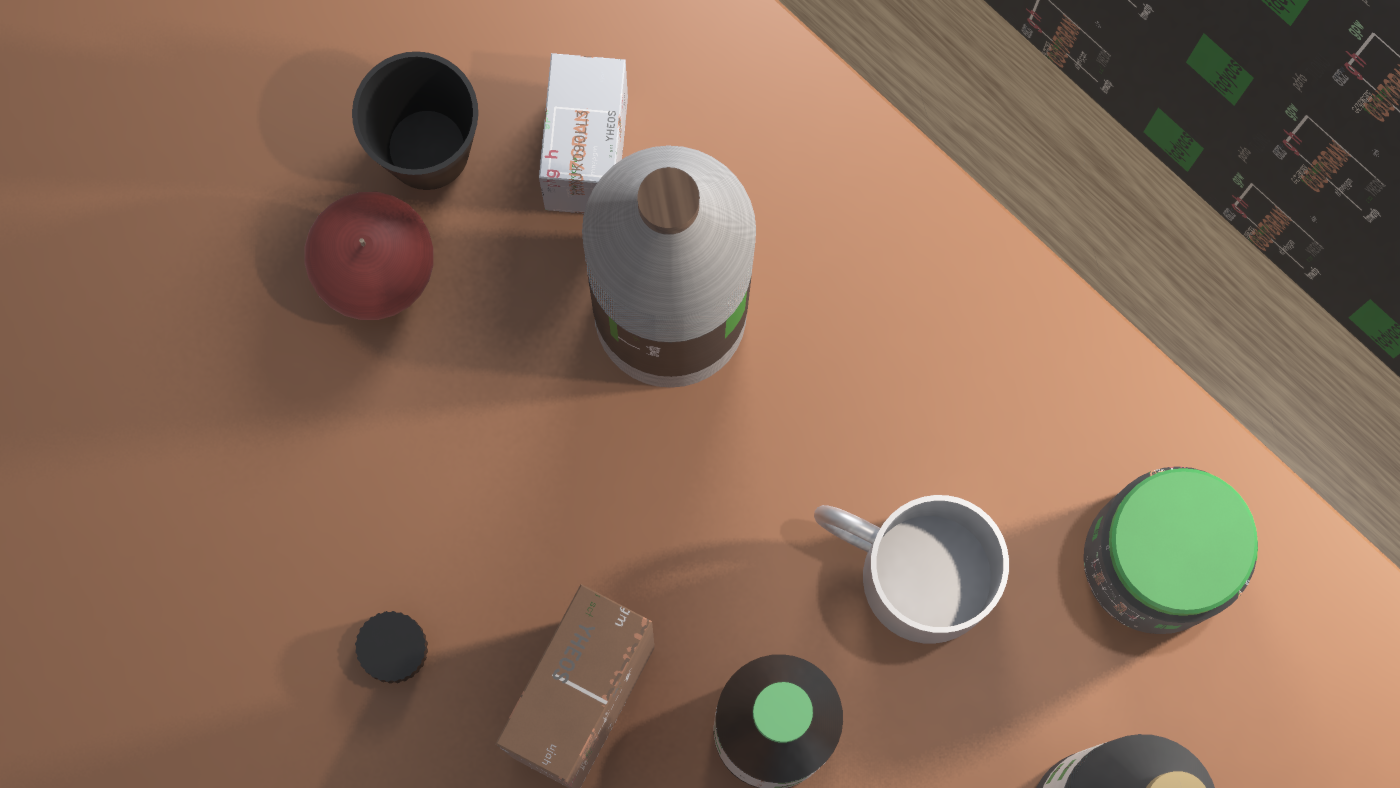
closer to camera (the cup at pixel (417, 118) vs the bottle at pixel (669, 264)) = the bottle
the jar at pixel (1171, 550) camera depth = 1.7 metres
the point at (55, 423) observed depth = 1.8 metres
